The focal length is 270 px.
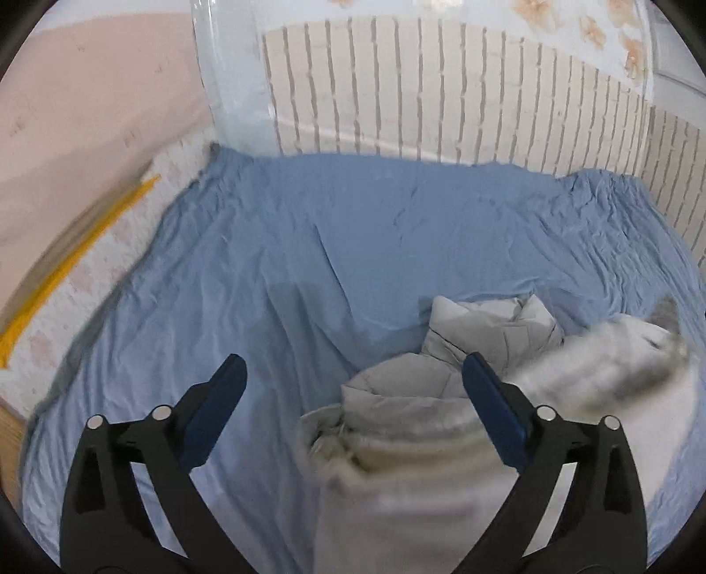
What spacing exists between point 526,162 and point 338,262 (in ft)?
3.341

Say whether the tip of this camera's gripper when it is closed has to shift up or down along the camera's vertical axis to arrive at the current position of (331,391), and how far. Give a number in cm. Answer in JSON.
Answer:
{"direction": "down", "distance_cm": 12.9}

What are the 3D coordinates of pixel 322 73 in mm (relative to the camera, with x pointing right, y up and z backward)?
(-120, 831, -820)

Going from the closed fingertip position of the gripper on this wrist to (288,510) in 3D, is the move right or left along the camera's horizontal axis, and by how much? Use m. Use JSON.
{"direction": "left", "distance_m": 0.085}

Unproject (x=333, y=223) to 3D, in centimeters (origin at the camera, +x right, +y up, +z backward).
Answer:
(-5.3, 17.5, -73.3)

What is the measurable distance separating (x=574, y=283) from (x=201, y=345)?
889mm

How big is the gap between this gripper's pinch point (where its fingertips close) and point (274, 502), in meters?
0.308

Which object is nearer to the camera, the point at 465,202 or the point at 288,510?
the point at 288,510

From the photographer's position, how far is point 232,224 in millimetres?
736

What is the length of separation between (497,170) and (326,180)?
2.296 feet

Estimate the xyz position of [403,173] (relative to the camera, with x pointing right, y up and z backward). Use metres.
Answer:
(0.184, 0.418, -0.927)

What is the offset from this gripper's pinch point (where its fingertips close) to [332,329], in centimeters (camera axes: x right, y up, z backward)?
(-3.7, -4.2, -36.7)

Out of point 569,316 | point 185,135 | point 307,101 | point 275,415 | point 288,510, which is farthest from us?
point 307,101

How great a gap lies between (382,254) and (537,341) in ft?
1.299

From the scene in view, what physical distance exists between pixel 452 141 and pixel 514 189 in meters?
0.324

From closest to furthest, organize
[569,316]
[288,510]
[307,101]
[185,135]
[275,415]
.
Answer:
1. [288,510]
2. [275,415]
3. [569,316]
4. [185,135]
5. [307,101]

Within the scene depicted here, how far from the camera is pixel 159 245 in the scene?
64.3 centimetres

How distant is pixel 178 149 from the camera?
664mm

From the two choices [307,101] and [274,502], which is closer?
[274,502]

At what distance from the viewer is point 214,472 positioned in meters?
0.293

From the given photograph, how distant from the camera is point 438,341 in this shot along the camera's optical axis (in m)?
0.417

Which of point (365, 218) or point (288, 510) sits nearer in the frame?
point (288, 510)

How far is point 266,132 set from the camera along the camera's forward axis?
1005mm

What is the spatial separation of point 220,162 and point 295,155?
326 millimetres

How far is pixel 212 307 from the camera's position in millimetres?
522

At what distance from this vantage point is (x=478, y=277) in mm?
577

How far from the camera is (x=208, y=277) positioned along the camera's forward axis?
58.8cm
